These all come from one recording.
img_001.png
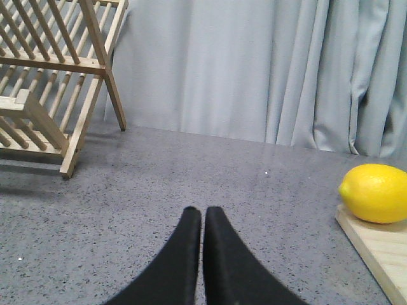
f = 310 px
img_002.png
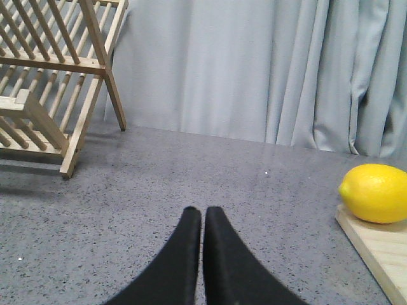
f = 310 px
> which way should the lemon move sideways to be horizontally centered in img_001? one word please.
left
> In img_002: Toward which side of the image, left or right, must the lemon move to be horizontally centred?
left
